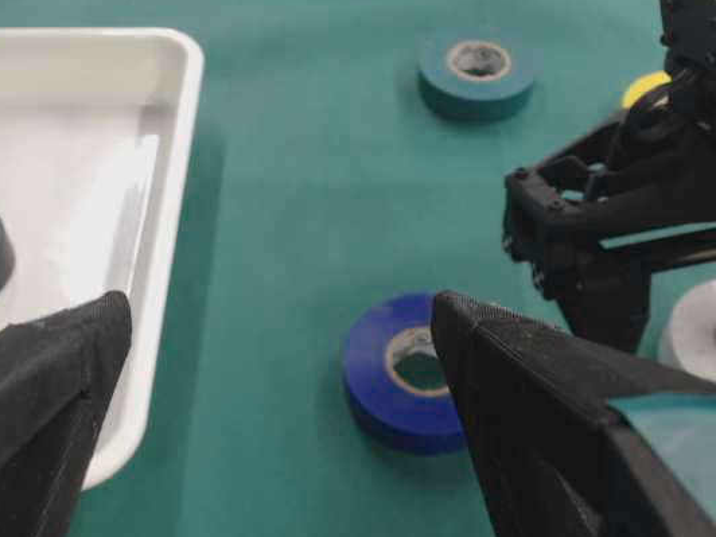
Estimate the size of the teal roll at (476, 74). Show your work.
Actual size ≈ 6.7 cm
Edges: (420, 74), (533, 74)
Apparent size = 533 - 420 = 113 px
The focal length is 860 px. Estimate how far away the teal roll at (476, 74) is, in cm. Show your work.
Distance from the camera = focal length · actual size / apparent size = 860 · 6.7 / 113 = 51.0 cm
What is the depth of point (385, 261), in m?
0.447
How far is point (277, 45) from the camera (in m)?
0.562
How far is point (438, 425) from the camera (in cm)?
36.6
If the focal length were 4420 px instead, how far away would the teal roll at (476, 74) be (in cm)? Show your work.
Distance from the camera = focal length · actual size / apparent size = 4420 · 6.7 / 113 = 262.1 cm
